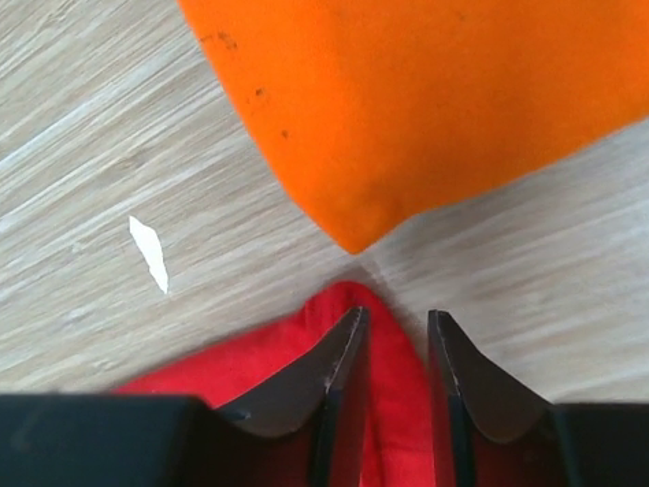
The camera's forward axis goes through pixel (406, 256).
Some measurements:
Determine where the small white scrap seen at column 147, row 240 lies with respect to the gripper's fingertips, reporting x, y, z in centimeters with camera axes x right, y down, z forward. (-9.0, -2.4, 4.2)
